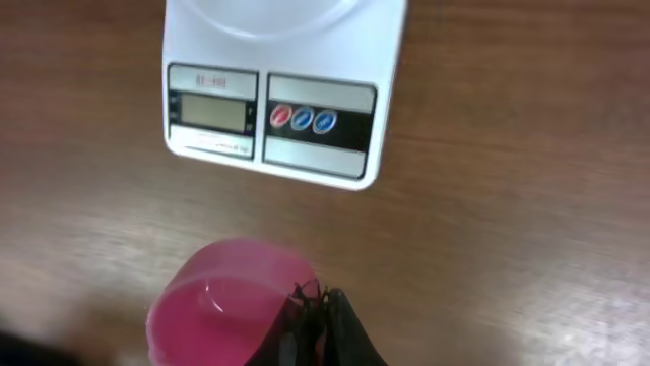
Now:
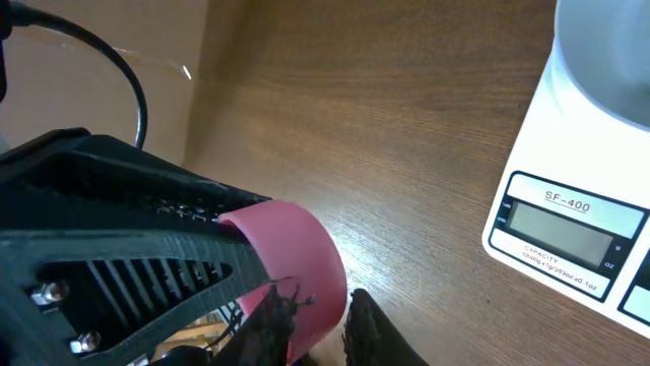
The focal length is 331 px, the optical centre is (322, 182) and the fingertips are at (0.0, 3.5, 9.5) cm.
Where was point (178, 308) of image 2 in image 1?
out of view
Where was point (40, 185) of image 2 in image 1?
out of view
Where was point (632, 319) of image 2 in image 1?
[272, 165]
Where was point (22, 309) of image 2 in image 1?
out of view
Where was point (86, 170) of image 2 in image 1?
out of view
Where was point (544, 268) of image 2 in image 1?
[213, 148]
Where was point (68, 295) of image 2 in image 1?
out of view
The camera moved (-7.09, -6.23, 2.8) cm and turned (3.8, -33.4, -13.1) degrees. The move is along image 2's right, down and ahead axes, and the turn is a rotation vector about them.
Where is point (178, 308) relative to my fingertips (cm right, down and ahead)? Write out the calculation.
Same point in image 1: out of view, so can't triangulate
Depth by eye ≈ 9.8 cm
Right of the camera = (x - centre x) × depth / focal length = (178 - 322) × 9.8 / 331 = -4.3 cm
Down from the camera = (y - centre y) × depth / focal length = (308 - 182) × 9.8 / 331 = 3.7 cm
Offset = (right, down, depth) - fingertips = (-4.3, 3.7, 9.8) - (0.0, 3.5, 9.5) = (-4.3, 0.2, 0.3) cm
Between the fingers? maybe
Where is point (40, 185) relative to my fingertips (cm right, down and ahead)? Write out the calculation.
Same point in image 1: out of view, so can't triangulate
Depth by eye ≈ 10.1 cm
Right of the camera = (x - centre x) × depth / focal length = (40 - 322) × 10.1 / 331 = -8.6 cm
Down from the camera = (y - centre y) × depth / focal length = (185 - 182) × 10.1 / 331 = 0.1 cm
Offset = (right, down, depth) - fingertips = (-8.6, 0.1, 10.1) - (0.0, 3.5, 9.5) = (-8.6, -3.4, 0.6) cm
Between the fingers? no
